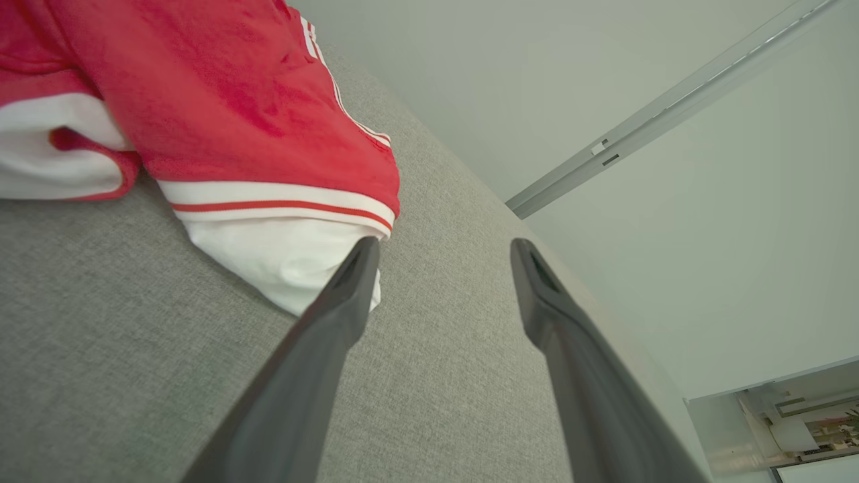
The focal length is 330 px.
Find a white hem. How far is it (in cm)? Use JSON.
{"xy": [289, 262], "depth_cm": 14.9}
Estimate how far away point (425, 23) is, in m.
0.599
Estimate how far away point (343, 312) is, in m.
0.076
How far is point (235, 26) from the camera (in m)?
0.154
